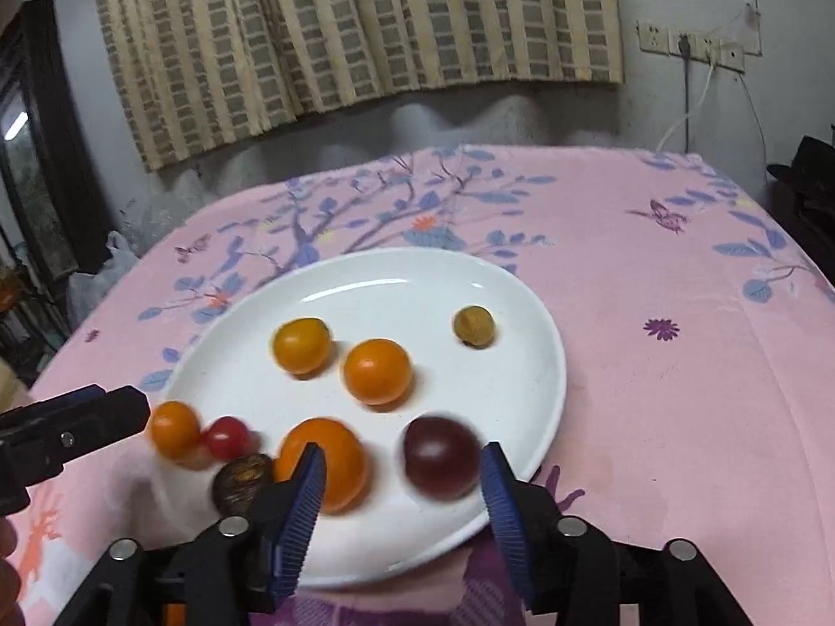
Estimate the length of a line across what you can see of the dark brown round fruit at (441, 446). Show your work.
Actual size ~ 3.6 cm
Opposite edges: (438, 499), (443, 416)
Apparent size = sqrt((443 - 438)**2 + (499 - 416)**2) = 83 px
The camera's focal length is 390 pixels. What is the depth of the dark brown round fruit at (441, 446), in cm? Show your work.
Depth = focal length * actual size / apparent size = 390 * 3.6 / 83 = 16.9 cm
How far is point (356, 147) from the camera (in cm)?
96.5
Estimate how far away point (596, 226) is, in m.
0.338
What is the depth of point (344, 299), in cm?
30.6
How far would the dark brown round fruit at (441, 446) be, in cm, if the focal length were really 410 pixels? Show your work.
Depth = focal length * actual size / apparent size = 410 * 3.6 / 83 = 17.8 cm
